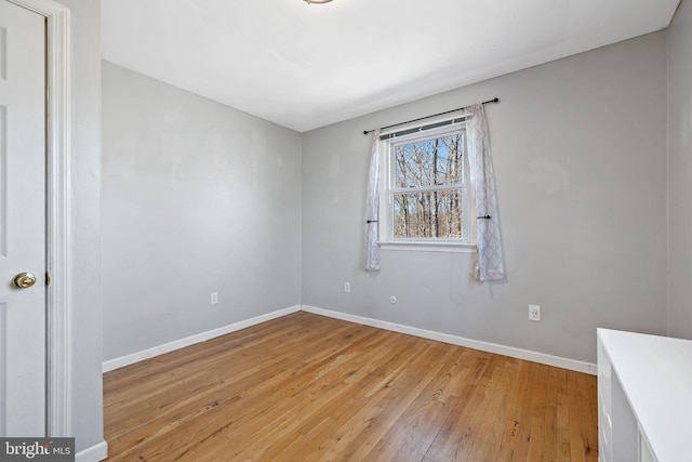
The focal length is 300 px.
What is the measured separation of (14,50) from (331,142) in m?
2.85

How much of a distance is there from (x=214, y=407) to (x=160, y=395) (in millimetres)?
446

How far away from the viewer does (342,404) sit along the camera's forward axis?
6.25 ft

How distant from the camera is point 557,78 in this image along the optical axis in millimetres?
2377

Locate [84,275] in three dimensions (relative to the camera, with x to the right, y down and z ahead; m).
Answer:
(-1.23, 0.21, 1.40)

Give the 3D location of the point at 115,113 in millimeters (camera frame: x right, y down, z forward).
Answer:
(-1863, -951, 2398)

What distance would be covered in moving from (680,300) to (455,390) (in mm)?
1462

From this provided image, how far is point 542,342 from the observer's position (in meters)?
2.45

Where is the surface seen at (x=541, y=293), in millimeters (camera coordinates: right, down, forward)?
(1611, 518, 2453)

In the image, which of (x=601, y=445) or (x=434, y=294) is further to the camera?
(x=434, y=294)

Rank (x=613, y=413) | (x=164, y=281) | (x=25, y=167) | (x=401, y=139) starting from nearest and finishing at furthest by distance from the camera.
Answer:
(x=613, y=413)
(x=25, y=167)
(x=164, y=281)
(x=401, y=139)

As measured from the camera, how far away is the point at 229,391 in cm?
207

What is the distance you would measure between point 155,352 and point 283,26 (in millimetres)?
2839

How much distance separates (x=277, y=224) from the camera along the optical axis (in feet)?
12.4

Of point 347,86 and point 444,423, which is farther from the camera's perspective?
point 347,86

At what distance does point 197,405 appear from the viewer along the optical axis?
190cm

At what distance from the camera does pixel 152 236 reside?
263 cm

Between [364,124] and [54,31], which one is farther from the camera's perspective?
[364,124]

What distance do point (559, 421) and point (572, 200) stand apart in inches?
61.3

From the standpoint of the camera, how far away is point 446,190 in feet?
9.98

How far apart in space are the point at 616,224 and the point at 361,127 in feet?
8.34

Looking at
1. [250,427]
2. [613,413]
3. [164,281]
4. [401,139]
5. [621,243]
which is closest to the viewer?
[613,413]

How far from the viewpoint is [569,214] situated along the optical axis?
233 centimetres
